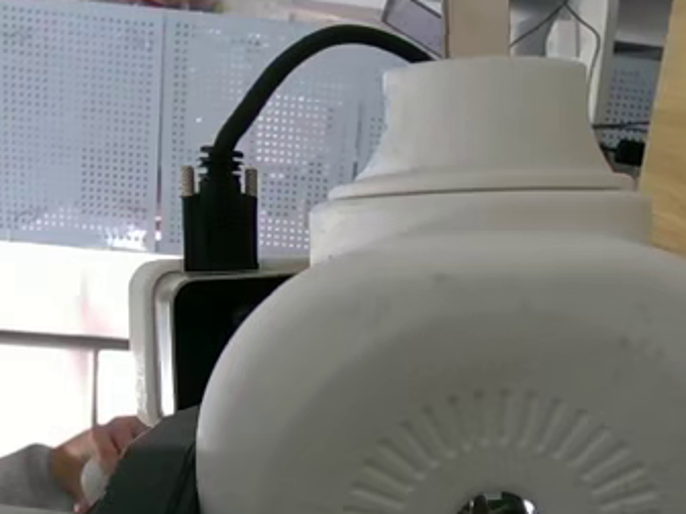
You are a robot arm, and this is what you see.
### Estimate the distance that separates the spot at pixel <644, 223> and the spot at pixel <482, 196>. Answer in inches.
Around 0.7 in, point to point.

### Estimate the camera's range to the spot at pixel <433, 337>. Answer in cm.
About 6.9 cm from the camera.

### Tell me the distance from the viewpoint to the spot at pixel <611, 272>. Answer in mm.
I'd say 69 mm.

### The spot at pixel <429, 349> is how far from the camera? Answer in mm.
Close to 69 mm.

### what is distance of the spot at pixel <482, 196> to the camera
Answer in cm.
It's roughly 7.8 cm from the lens.

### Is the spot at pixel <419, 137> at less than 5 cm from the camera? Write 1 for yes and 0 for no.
0

